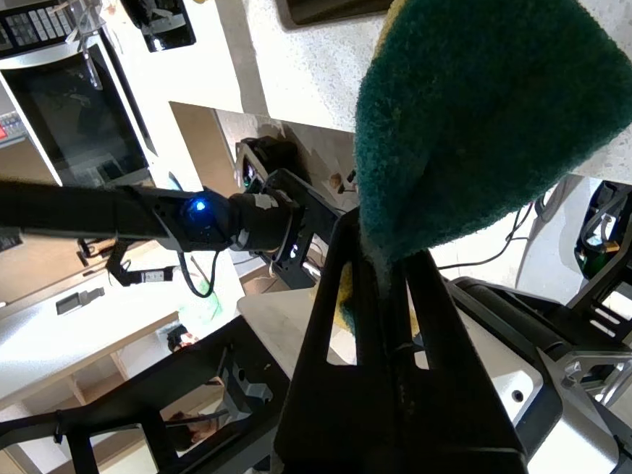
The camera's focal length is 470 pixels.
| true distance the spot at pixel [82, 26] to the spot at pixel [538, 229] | 120.5 cm |
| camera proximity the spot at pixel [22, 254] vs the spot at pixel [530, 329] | The spot at pixel [530, 329] |
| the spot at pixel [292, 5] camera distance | 48.8 cm |
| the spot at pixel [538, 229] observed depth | 109.0 cm |
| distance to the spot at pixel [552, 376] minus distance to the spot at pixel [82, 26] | -72.6 cm |
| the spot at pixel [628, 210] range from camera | 90.2 cm |
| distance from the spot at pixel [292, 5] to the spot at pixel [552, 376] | 45.2 cm |
